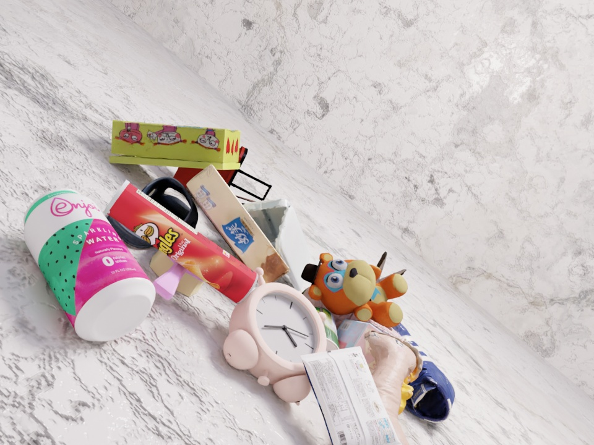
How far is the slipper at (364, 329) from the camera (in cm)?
101.0
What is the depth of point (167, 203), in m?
0.872
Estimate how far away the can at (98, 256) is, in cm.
60.5
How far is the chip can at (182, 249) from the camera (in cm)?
74.7
